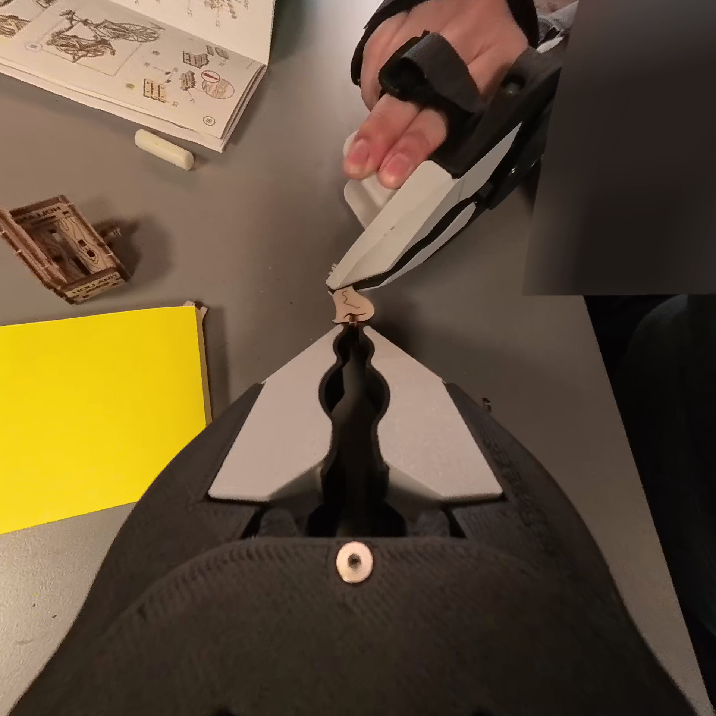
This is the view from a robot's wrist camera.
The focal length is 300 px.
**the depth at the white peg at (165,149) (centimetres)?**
It's roughly 16.1 cm from the lens.

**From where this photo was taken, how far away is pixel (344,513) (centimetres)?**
The camera is 13.2 cm from pixel (344,513).

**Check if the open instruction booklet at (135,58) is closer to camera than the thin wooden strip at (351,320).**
no

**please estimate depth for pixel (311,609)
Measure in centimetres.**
Roughly 4.5 cm from the viewpoint.

